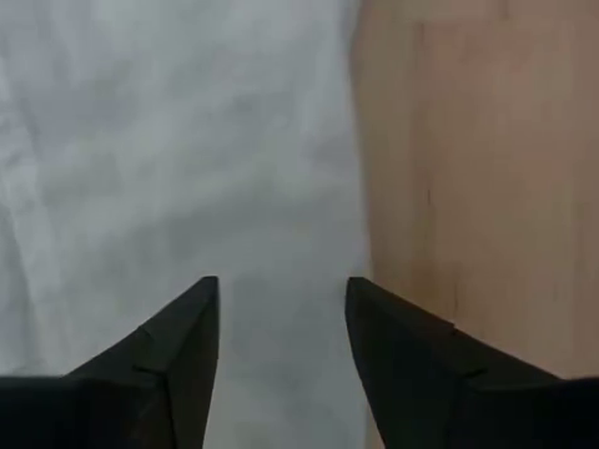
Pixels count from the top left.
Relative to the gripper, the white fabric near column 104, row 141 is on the left.
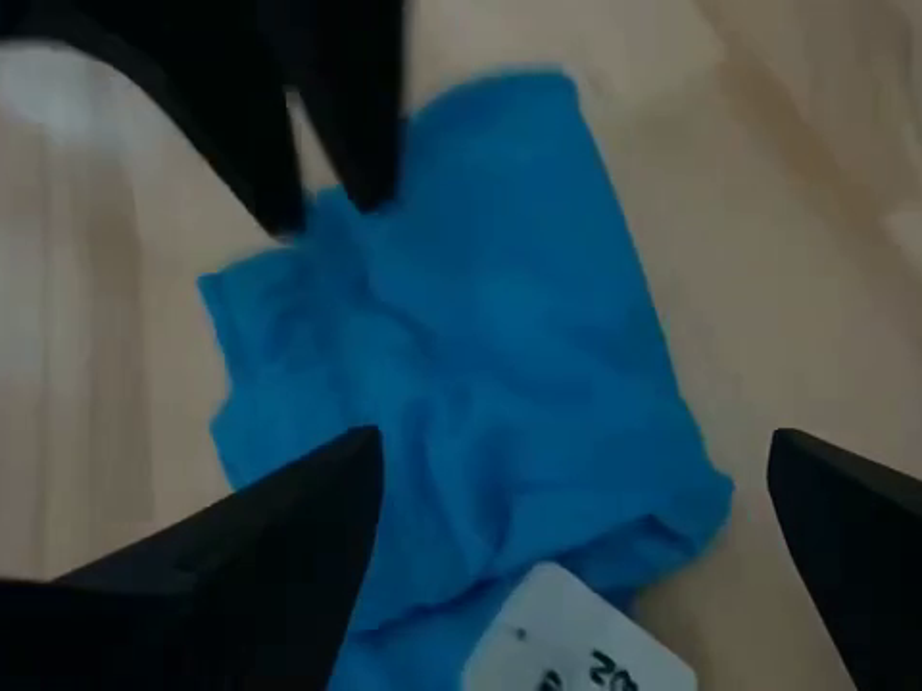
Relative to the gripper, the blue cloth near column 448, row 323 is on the left.
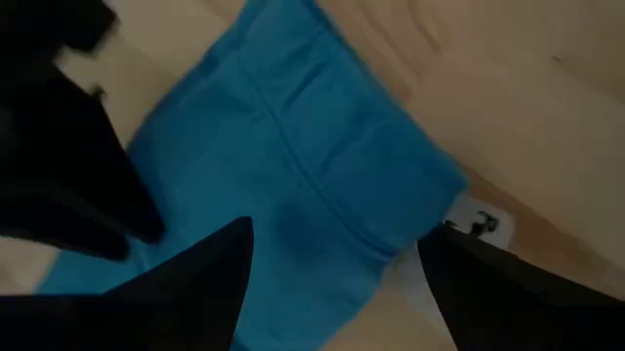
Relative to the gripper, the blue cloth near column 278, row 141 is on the left.
